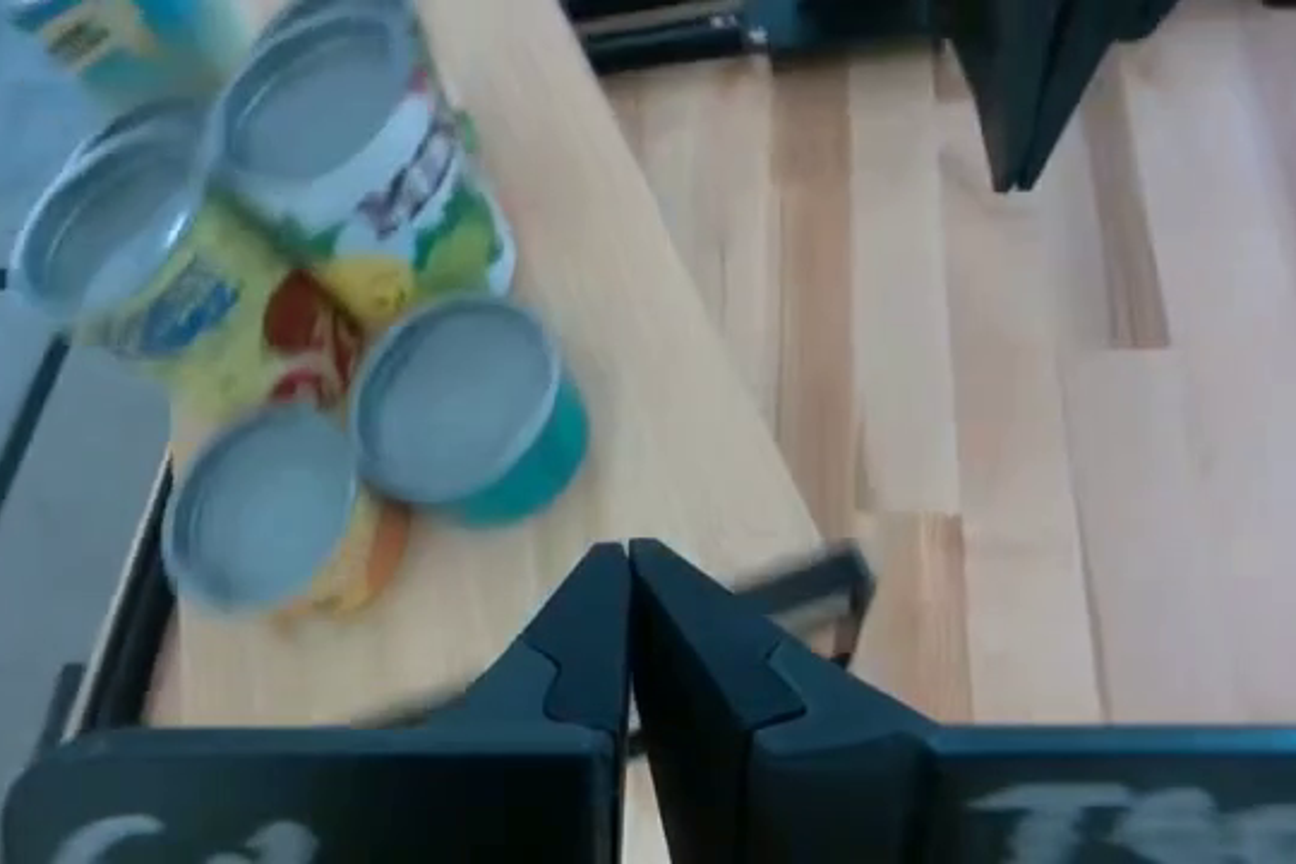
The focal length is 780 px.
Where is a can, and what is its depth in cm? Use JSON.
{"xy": [471, 423], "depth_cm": 21.6}
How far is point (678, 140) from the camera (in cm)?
45.8
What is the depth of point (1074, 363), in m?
0.340
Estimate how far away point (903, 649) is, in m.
0.316
